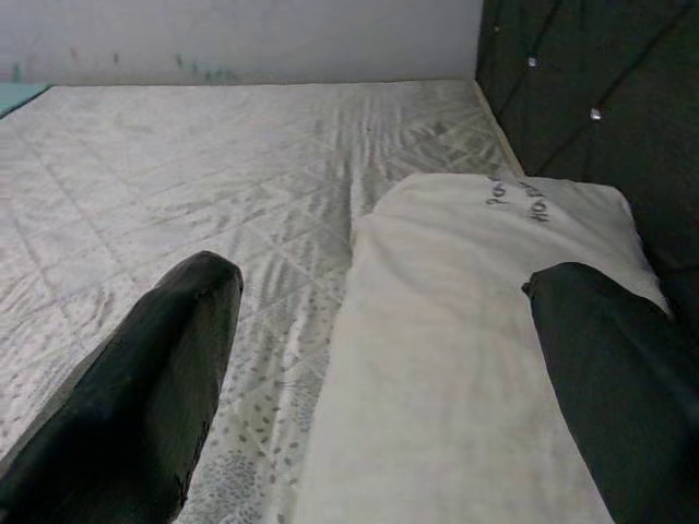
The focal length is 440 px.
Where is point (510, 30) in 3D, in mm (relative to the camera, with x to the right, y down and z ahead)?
(321, -462, 901)

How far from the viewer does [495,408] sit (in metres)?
0.296

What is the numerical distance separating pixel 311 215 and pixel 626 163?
1.504 feet

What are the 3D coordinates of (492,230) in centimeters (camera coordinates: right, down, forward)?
(14.1, -2.7, 44.8)

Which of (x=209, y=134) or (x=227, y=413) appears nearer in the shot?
(x=227, y=413)

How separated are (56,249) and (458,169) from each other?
71.1 centimetres

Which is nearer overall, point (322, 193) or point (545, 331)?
point (545, 331)

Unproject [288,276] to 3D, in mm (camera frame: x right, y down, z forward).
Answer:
(-91, 27, 648)

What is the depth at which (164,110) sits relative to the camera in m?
1.145

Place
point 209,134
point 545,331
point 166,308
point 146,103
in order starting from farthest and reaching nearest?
point 146,103 → point 209,134 → point 545,331 → point 166,308

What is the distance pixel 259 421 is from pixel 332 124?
73.4 cm

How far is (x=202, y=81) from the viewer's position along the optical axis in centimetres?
130.5

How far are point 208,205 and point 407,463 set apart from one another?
628mm

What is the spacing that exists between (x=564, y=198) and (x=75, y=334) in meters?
0.614

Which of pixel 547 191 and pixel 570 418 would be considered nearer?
pixel 570 418

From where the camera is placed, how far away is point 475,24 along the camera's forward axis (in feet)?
3.758

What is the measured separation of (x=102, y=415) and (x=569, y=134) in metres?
0.729

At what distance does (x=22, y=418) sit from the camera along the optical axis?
1.585 ft

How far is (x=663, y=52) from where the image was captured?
1.502ft

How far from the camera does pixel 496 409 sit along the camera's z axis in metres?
0.296

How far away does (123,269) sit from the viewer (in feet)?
2.195

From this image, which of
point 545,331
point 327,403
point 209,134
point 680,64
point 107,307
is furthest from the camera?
point 209,134

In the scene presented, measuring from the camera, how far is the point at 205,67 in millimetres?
1280
